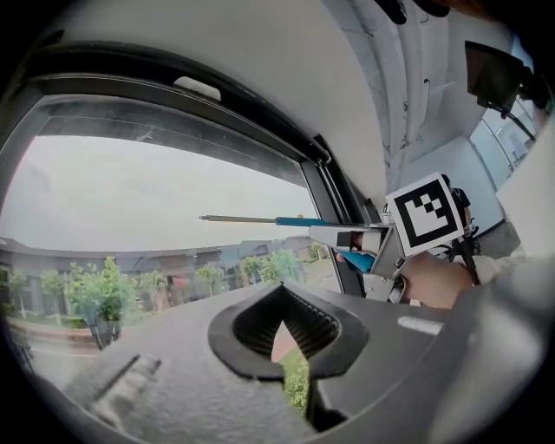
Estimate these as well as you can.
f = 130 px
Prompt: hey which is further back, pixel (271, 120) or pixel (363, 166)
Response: pixel (363, 166)

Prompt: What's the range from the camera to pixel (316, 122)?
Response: 41.1 cm

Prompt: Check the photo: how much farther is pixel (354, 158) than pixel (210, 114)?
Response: 45.8 cm

